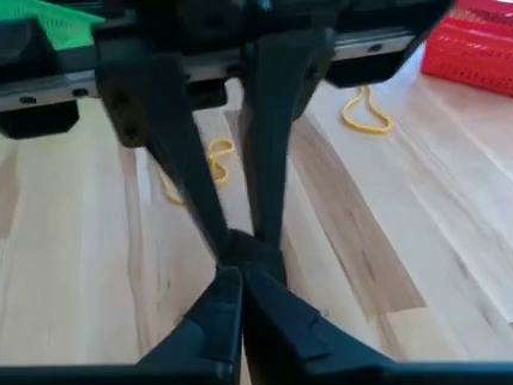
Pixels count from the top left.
To blur out the part of the red basket at pixel (x=505, y=47) for privacy, which half of the image should I blur, right or left?
right

Which border of the frame, right or left, lies furthest from the red basket at pixel (x=505, y=47)?
left

